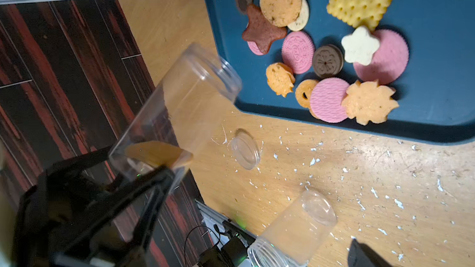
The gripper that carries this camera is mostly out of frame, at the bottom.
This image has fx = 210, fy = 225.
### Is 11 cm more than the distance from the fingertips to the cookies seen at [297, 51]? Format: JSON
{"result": false}

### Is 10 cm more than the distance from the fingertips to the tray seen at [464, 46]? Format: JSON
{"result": false}

